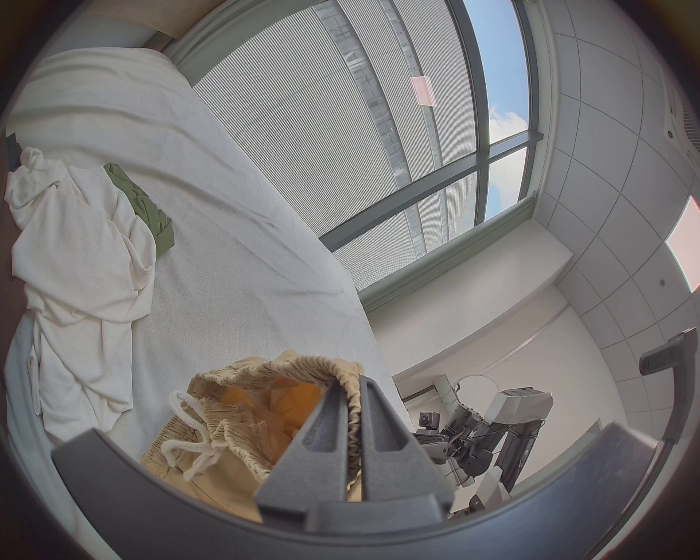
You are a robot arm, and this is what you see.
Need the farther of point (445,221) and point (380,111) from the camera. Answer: Looks like point (445,221).
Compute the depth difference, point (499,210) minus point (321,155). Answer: By about 80.8cm.
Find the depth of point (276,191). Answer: It's roughly 93.8cm from the lens.
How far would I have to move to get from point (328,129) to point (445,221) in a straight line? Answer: That's roughly 136.8cm.
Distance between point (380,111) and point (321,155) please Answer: About 46.9cm apart.
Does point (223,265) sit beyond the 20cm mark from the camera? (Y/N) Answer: Y
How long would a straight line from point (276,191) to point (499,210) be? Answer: Looks like 244.2cm.
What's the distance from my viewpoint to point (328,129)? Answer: The camera is 93.8cm from point (328,129).
